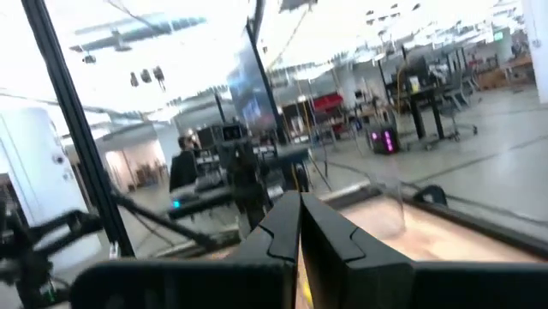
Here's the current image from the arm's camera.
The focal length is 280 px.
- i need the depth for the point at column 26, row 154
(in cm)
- approx. 269.8 centimeters
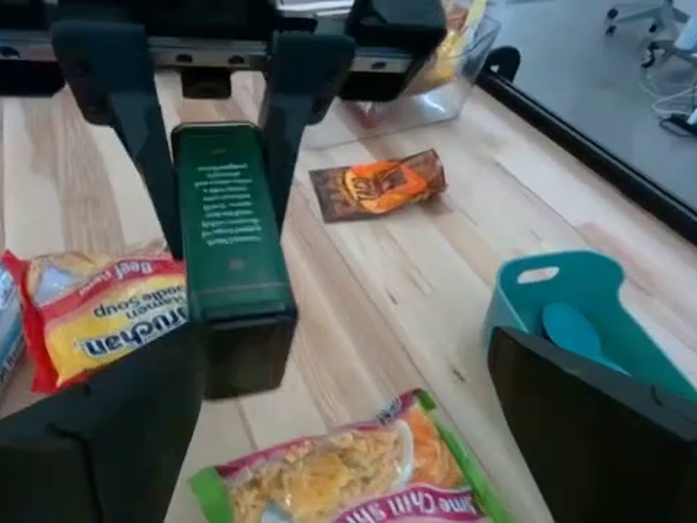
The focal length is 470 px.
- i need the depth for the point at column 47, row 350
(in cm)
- approx. 24.6 centimeters
